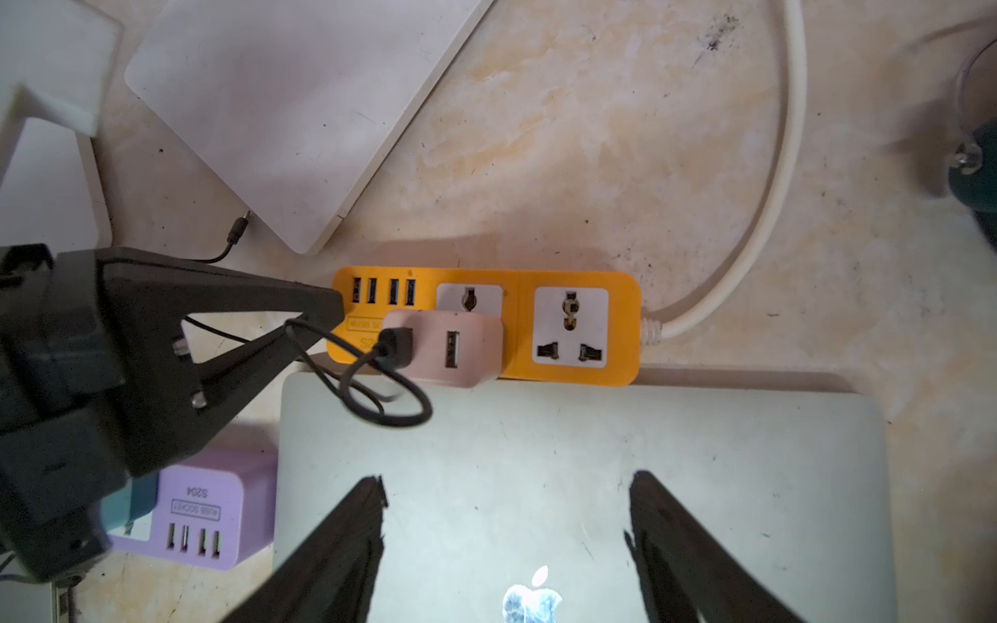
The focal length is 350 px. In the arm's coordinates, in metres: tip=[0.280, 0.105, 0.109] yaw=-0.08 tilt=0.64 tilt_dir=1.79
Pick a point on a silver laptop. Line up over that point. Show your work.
Silver laptop: at (593, 431)
Going straight down, the gripper lands at: (539, 440)
Offset right in the image ≈ 0.027 m
Offset up in the image ≈ 0.005 m
Image right, in the arm's axes = (cos(yaw), sin(yaw)) = (cos(-0.08), sin(-0.08)) = (0.997, -0.080)
Image up, in the arm's axes = (-sin(yaw), cos(yaw)) = (0.080, 0.997)
Move = offset right × image right + offset up × image up = 0.027 × (0.997, -0.080) + 0.005 × (0.080, 0.997) = (0.027, 0.003) m
Target = tip + move = (0.280, 0.105) + (0.027, 0.003) = (0.307, 0.108) m
Length of the move = √(0.027² + 0.003²) = 0.027 m
Lined up before moving (within 0.02 m)? 0.027 ≥ 0.02, so no
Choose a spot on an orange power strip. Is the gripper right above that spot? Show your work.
Orange power strip: at (623, 323)
Going straight down, the gripper lands at: (539, 440)
Offset right in the image ≈ 0.040 m
Offset up in the image ≈ 0.052 m
Image right, in the arm's axes = (cos(yaw), sin(yaw)) = (cos(-0.08), sin(-0.08)) = (0.997, -0.080)
Image up, in the arm's axes = (-sin(yaw), cos(yaw)) = (0.080, 0.997)
Move = offset right × image right + offset up × image up = 0.040 × (0.997, -0.080) + 0.052 × (0.080, 0.997) = (0.044, 0.049) m
Target = tip + move = (0.280, 0.105) + (0.044, 0.049) = (0.324, 0.154) m
Length of the move = √(0.044² + 0.049²) = 0.066 m
Lined up (within 0.02 m)? 0.066 ≥ 0.02, so no
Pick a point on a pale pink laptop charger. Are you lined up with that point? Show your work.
Pale pink laptop charger: at (448, 347)
Going straight down, the gripper lands at: (539, 440)
Offset right in the image ≈ -0.025 m
Offset up in the image ≈ 0.041 m
Image right, in the arm's axes = (cos(yaw), sin(yaw)) = (cos(-0.08), sin(-0.08)) = (0.997, -0.080)
Image up, in the arm's axes = (-sin(yaw), cos(yaw)) = (0.080, 0.997)
Move = offset right × image right + offset up × image up = -0.025 × (0.997, -0.080) + 0.041 × (0.080, 0.997) = (-0.022, 0.043) m
Target = tip + move = (0.280, 0.105) + (-0.022, 0.043) = (0.258, 0.148) m
Length of the move = √((-0.022)² + 0.043²) = 0.048 m
Lined up (within 0.02 m)? 0.048 ≥ 0.02, so no
